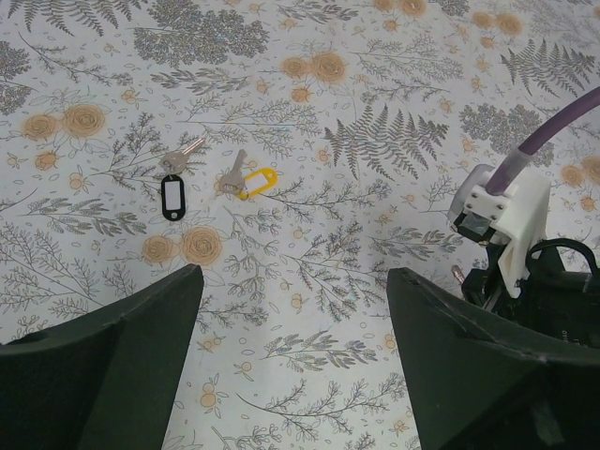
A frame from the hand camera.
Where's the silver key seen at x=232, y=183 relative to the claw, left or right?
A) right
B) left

B) left

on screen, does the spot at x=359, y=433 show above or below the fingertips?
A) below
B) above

A) below

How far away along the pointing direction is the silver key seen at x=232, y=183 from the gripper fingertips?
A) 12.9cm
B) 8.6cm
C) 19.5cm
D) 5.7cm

C) 19.5cm

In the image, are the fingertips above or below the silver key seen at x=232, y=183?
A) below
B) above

A) below

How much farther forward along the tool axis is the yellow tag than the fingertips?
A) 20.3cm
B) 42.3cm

A) 20.3cm

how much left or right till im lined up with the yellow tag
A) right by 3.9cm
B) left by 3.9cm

B) left by 3.9cm

